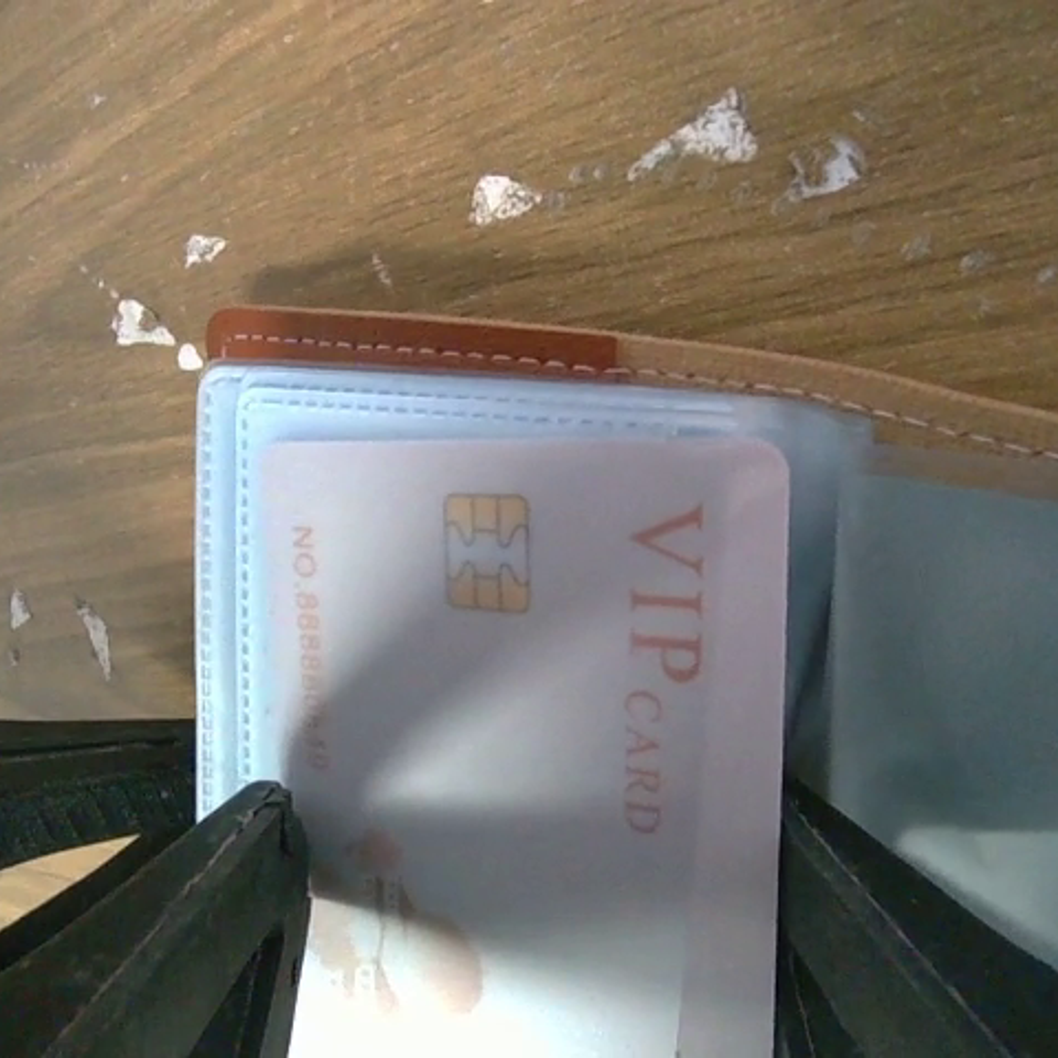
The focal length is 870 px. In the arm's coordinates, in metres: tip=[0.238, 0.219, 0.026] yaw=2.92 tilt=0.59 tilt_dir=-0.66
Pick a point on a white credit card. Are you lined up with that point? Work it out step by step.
White credit card: at (521, 673)
Where the gripper would land: (521, 828)
Error right in the picture ≈ 0.003 m
Error up in the picture ≈ 0.021 m
Picture right, in the arm's axes = (cos(yaw), sin(yaw)) = (cos(2.92), sin(2.92)) = (-0.976, 0.220)
Picture up, in the arm's axes = (-sin(yaw), cos(yaw)) = (-0.220, -0.976)
Move = error right · picture right + error up · picture up = 0.003 · (-0.976, 0.220) + 0.021 · (-0.220, -0.976) = (-0.008, -0.020) m
New position = tip + move = (0.238, 0.219) + (-0.008, -0.020) = (0.230, 0.199) m
Length of the move = √((-0.008)² + (-0.020)²) = 0.022 m
Lined up (within 0.02 m)? 0.022 ≥ 0.02, so no
